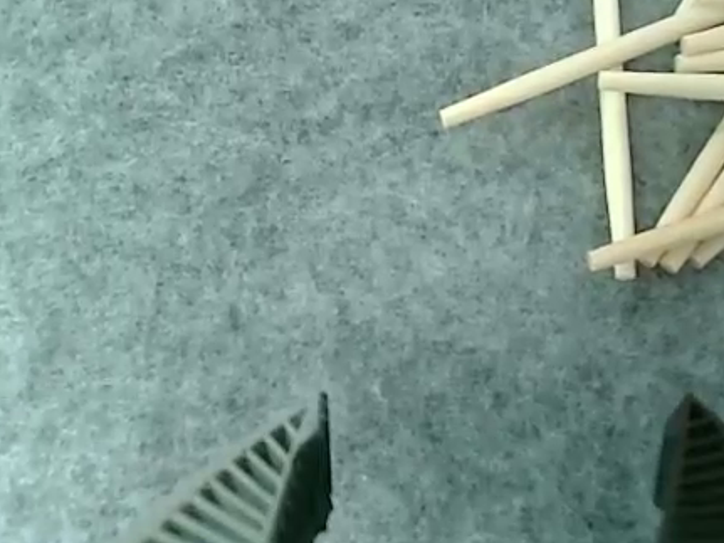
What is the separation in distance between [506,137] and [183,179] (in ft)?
0.223

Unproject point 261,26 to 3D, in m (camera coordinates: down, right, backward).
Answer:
(-0.054, -0.022, -0.171)

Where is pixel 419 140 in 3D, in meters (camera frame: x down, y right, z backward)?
(-0.027, 0.012, -0.157)

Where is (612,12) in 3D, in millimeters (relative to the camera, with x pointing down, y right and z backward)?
(-53, 51, -154)

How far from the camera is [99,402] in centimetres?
15.4

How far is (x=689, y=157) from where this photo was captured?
0.146m

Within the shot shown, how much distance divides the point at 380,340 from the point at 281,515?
5.7 centimetres

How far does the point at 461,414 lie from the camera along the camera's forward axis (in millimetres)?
141

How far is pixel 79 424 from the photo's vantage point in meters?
0.154

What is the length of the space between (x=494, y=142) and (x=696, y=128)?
1.54 inches

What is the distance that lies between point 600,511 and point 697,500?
0.037 meters

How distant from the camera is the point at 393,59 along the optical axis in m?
0.163

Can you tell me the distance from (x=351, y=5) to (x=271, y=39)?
0.063 ft

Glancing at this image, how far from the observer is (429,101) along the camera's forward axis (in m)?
0.159

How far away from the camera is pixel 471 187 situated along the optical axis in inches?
6.00

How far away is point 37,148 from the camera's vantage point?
0.564 ft

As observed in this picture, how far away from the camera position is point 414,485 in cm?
14.0

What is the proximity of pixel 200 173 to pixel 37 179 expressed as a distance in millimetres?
37
